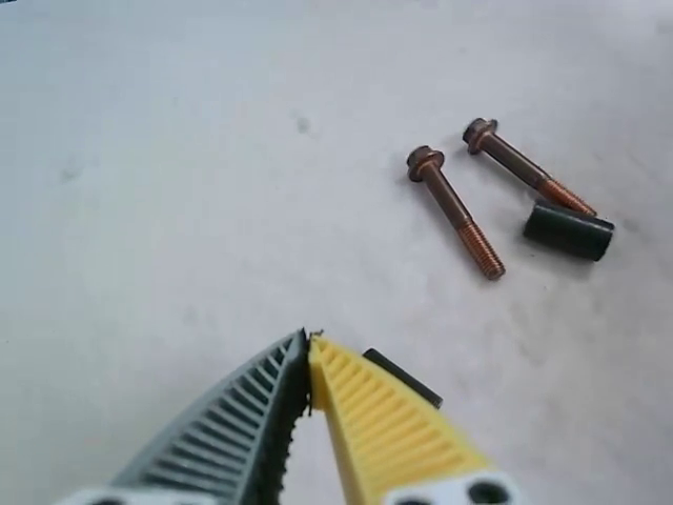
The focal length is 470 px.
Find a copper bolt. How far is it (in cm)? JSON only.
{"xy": [424, 162], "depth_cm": 23.7}
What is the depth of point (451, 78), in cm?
28.7
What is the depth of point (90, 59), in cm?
34.3
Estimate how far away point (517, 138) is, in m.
0.256
